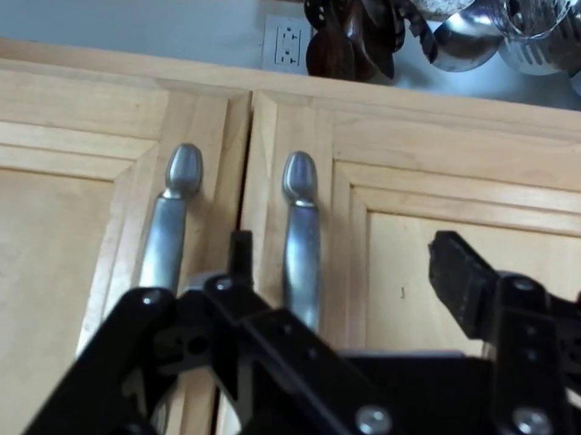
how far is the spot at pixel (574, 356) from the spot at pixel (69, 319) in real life about 17 centimetres
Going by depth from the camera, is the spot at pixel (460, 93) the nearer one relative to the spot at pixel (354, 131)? no
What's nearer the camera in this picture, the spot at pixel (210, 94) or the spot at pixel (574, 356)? the spot at pixel (574, 356)
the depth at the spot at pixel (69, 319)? about 18 centimetres
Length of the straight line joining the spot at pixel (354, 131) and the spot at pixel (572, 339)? about 13 centimetres
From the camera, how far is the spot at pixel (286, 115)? about 21 centimetres
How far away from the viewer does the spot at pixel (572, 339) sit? about 12 centimetres
